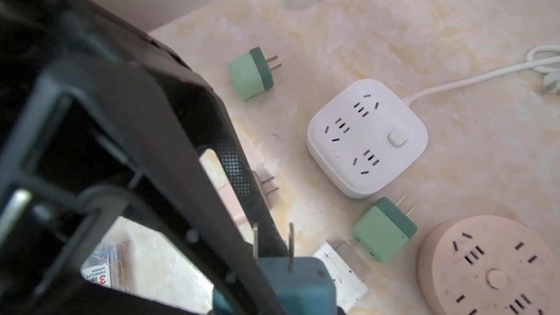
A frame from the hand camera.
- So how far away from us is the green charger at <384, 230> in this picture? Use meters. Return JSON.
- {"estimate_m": 0.221}
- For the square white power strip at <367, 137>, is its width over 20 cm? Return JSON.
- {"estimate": false}
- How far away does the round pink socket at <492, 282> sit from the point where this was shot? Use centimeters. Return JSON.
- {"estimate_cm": 19.8}
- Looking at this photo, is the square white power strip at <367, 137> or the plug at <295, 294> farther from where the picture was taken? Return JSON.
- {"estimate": "square white power strip"}
